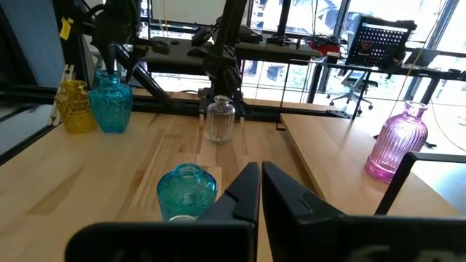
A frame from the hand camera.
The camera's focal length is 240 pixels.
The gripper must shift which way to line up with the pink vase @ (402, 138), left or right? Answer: Right.
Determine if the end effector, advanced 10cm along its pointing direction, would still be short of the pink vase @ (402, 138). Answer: Yes.
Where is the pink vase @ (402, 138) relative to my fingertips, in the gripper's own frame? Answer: Right by 24.1cm, then down by 8.0cm, then forward by 23.6cm.
